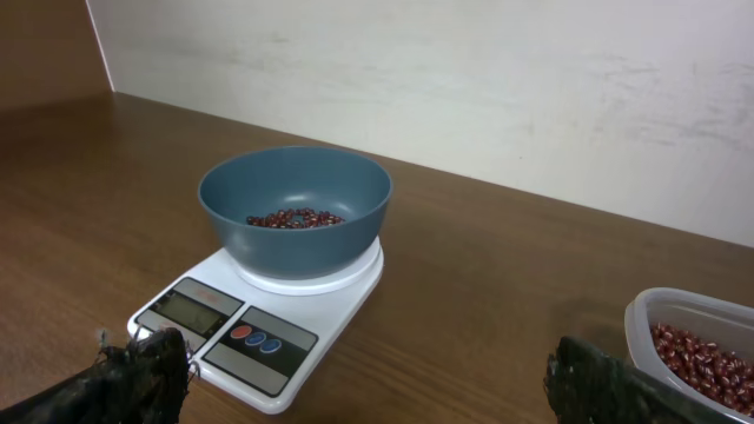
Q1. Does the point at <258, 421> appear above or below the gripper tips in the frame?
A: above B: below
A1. B

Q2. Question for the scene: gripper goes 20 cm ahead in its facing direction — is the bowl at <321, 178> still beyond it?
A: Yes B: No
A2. A

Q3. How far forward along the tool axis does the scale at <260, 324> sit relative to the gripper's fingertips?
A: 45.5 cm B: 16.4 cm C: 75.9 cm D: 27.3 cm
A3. B

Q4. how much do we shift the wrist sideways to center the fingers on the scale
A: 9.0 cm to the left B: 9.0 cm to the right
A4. A

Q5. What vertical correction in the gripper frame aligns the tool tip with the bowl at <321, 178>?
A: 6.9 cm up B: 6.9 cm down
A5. B

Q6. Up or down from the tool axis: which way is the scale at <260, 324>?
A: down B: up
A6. A

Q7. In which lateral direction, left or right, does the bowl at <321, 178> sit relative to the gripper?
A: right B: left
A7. B

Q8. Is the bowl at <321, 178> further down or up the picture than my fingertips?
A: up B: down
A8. A

